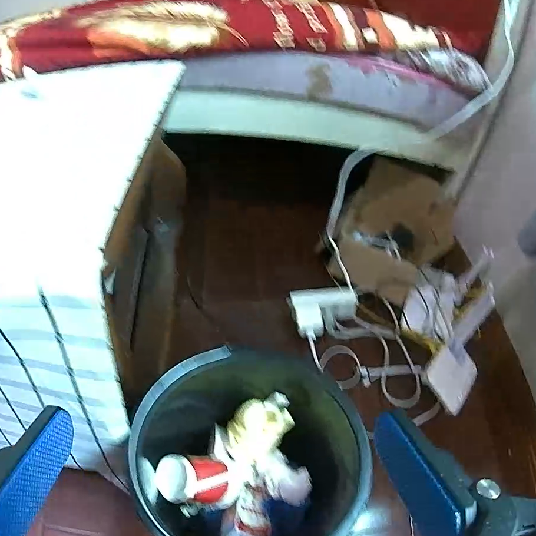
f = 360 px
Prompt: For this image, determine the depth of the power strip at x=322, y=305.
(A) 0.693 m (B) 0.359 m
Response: (A)

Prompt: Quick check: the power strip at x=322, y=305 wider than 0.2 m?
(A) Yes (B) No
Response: (B)

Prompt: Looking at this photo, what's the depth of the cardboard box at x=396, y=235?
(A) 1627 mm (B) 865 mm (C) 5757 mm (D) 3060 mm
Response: (B)

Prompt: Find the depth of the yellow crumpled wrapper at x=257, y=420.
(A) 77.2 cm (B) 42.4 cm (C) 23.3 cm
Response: (B)

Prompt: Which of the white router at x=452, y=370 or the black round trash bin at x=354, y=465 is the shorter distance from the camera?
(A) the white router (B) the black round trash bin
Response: (B)

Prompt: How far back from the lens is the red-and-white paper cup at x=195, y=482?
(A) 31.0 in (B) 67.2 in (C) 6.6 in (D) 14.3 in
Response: (D)

